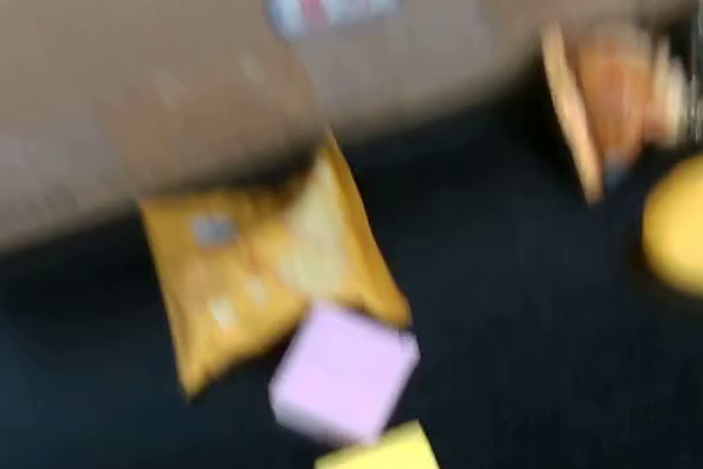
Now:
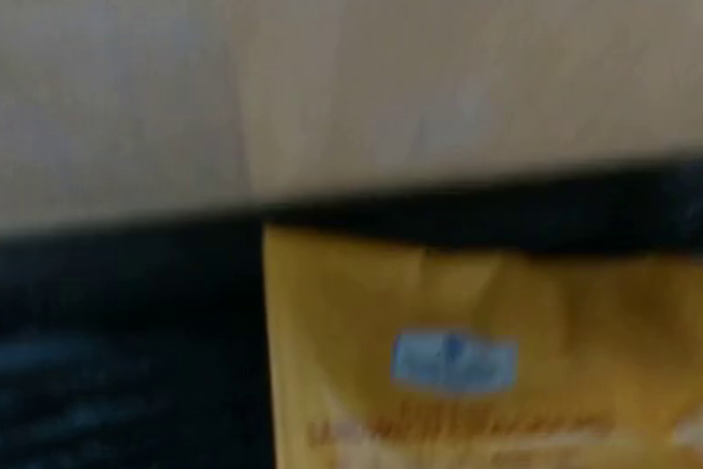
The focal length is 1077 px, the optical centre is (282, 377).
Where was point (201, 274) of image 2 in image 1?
[109, 232]
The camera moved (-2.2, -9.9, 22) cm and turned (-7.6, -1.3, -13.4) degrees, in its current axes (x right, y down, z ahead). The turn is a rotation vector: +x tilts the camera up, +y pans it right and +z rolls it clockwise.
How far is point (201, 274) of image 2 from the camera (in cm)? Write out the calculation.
Match in image 1: (109, 232)
Lens distortion: small
Without the rotation = (109, 232) rotated by (7.6, 1.3, 13.4) degrees = (185, 50)
Shift in y = 50 - 274 = -224 px
Pixels from centre = 50 - 377 = -327 px
Depth = (focal length * move down - pixels from centre * move ahead) / shift = (1077 * (-9.9) - (-327) * 22) / (-224) = (-10662.3 - (-7194)) / (-224) = -3468.3 / (-224) = 15.5 cm
